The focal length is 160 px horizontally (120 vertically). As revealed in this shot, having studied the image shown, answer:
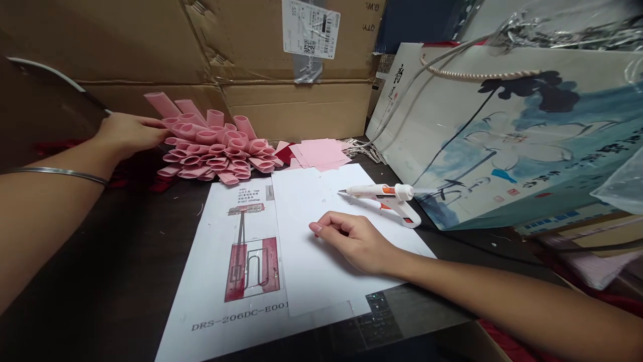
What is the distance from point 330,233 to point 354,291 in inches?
3.98

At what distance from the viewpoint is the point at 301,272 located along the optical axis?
0.207 metres

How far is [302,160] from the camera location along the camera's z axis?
0.377m

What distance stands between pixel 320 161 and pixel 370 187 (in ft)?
0.547

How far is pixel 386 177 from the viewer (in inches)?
14.37

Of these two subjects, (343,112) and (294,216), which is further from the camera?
(343,112)

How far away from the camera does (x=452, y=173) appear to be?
234 millimetres

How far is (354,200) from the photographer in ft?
0.999

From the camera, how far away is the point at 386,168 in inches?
15.31

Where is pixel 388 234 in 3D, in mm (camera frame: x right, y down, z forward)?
(108, 112, 257)

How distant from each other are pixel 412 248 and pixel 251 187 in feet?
1.023

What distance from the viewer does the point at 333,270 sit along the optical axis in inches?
8.30

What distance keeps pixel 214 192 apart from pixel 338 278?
0.936ft

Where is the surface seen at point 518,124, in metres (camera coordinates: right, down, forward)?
(0.200, -0.076, 0.162)

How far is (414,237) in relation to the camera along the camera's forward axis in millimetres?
253

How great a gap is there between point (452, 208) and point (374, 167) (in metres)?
0.192

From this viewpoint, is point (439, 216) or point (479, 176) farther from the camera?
point (439, 216)

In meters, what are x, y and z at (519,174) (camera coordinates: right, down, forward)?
(0.204, -0.010, 0.165)

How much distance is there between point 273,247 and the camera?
0.231 metres

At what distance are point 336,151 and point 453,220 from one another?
0.942 feet

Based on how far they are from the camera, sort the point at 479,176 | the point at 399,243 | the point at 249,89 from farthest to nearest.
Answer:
1. the point at 249,89
2. the point at 399,243
3. the point at 479,176

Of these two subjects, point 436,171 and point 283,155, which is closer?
point 436,171

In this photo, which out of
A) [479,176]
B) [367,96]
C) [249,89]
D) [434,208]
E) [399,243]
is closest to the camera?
[479,176]
